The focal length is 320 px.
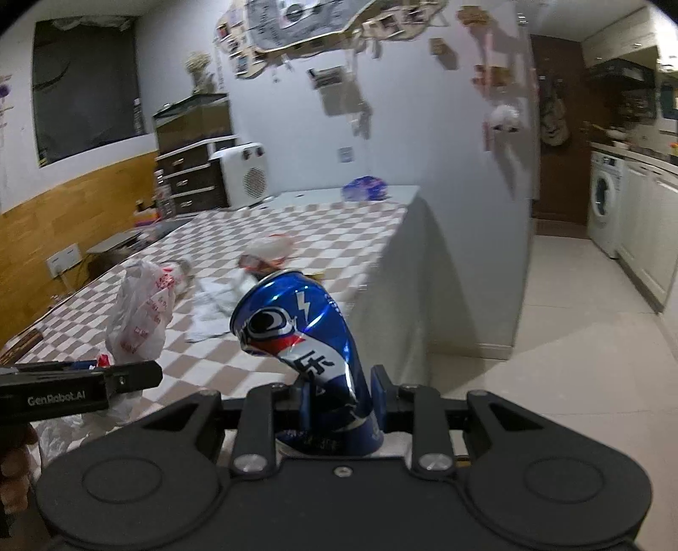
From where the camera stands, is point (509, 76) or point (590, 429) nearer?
point (509, 76)

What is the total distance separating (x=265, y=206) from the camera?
1070 millimetres

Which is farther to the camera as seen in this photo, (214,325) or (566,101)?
(566,101)

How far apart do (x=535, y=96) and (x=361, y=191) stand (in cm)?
71.5

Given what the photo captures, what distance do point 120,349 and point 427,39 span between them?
116.3cm

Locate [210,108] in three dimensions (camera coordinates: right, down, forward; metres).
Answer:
(-0.542, -0.746, 1.019)

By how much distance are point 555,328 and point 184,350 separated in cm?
167.6

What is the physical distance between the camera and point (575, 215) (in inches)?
99.11

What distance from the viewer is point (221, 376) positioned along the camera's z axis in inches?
12.47

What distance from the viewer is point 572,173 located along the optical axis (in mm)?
2351

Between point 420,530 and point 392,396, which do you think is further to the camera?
point 392,396

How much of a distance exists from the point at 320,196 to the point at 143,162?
102.9cm

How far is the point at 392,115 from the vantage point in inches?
38.16

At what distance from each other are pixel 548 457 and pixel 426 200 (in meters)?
1.132

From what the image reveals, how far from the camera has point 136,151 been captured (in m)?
1.227

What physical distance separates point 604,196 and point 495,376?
2.065 metres

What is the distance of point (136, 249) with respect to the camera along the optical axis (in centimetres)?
98.2

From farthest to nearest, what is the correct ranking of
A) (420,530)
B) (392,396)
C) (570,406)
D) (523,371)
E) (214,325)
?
1. (523,371)
2. (570,406)
3. (214,325)
4. (392,396)
5. (420,530)

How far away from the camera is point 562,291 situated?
5.473ft

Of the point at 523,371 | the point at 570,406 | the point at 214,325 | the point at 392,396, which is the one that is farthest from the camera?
the point at 523,371

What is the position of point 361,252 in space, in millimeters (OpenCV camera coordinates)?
(27, -75, 555)

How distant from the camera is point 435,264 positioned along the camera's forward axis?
3.944 ft

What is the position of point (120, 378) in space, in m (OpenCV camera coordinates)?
(-0.114, 0.042, 0.126)
